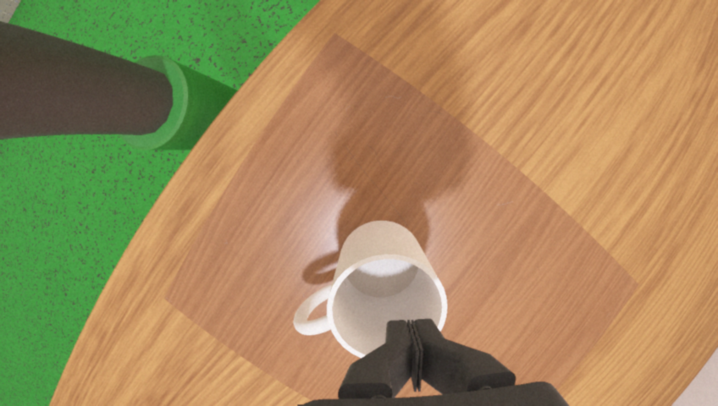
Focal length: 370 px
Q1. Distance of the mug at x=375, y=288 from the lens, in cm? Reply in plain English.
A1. In this image, the depth of the mug at x=375, y=288 is roughly 32.2 centimeters.

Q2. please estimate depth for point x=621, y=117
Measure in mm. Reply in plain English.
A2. Looking through the camera, point x=621, y=117 is about 299 millimeters away.

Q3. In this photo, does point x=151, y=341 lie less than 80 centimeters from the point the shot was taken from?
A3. yes

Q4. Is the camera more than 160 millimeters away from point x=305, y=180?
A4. yes

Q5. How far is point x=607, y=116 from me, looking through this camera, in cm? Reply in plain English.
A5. Point x=607, y=116 has a depth from the camera of 30.0 centimeters.

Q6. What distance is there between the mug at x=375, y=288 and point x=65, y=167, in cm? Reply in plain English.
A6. From the mug at x=375, y=288 to point x=65, y=167 it is 133.5 centimeters.

